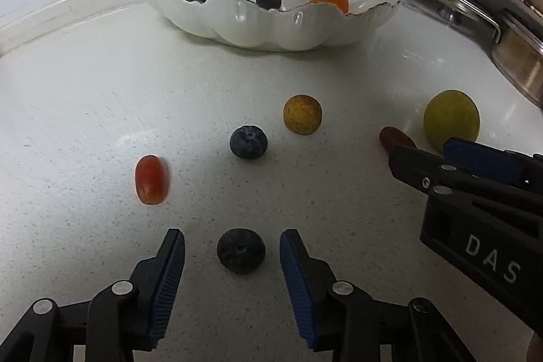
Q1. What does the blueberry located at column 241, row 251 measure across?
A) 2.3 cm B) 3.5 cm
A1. A

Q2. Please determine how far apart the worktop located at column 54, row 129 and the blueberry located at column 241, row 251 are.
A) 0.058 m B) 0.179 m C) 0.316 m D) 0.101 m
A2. B

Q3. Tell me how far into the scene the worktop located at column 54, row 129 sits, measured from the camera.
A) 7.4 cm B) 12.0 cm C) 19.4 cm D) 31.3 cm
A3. C

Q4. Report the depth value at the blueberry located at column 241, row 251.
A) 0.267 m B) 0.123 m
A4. B

